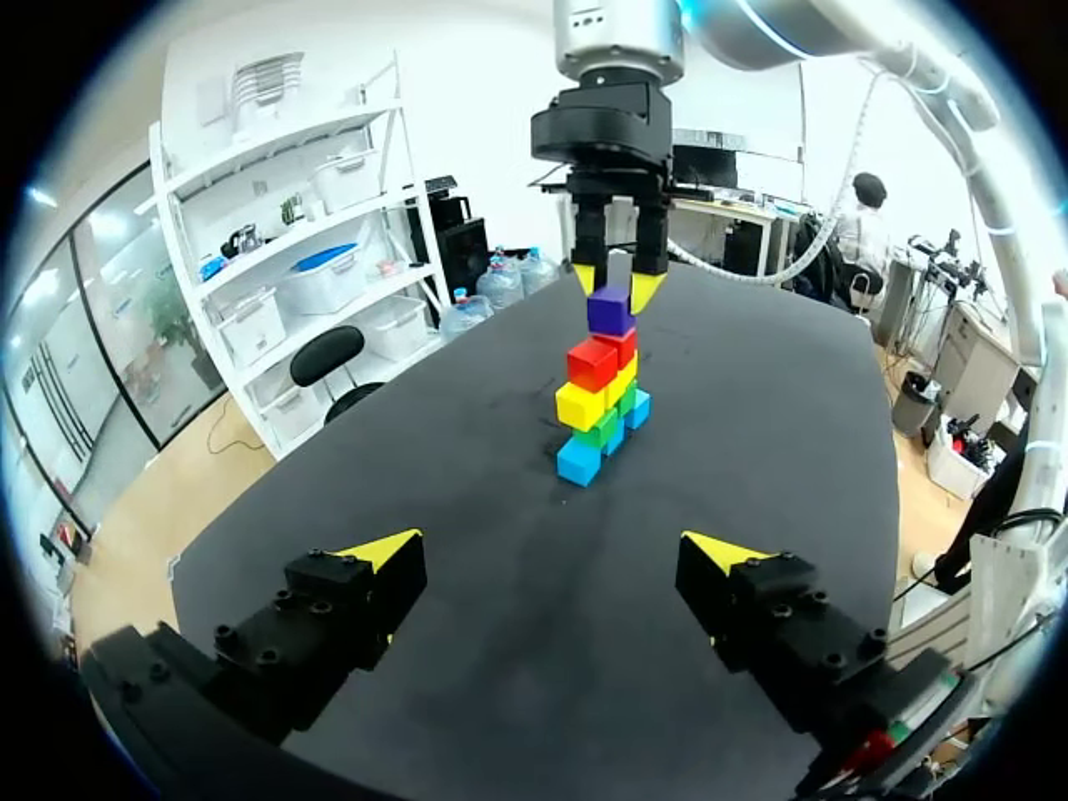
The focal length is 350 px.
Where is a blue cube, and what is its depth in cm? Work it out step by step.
Position in the image: (576, 459)
Edges: (558, 453), (597, 471)
Span in pixels = √((597 − 558)² + (471 − 453)²) = 43 px
Actual span ≈ 4.0 cm
Distance from the camera = focal length × actual span ÷ span in pixels = 350 × 4.0 ÷ 43 = 32.6 cm
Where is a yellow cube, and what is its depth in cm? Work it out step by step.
Position in the image: (579, 408)
Edges: (555, 402), (603, 413)
Span in pixels = √((603 − 555)² + (413 − 402)²) = 49 px
Actual span ≈ 4.1 cm
Distance from the camera = focal length × actual span ÷ span in pixels = 350 × 4.1 ÷ 49 = 29.3 cm
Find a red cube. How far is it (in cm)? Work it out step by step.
Position in the image: (591, 359)
Edges: (568, 352), (614, 376)
Span in pixels = √((614 − 568)² + (376 − 352)²) = 52 px
Actual span ≈ 4.4 cm
Distance from the camera = focal length × actual span ÷ span in pixels = 350 × 4.4 ÷ 52 = 29.6 cm
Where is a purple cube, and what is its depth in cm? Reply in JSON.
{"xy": [609, 316], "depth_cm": 26.2}
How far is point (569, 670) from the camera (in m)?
0.197
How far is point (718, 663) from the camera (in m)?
0.182
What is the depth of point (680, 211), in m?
2.748
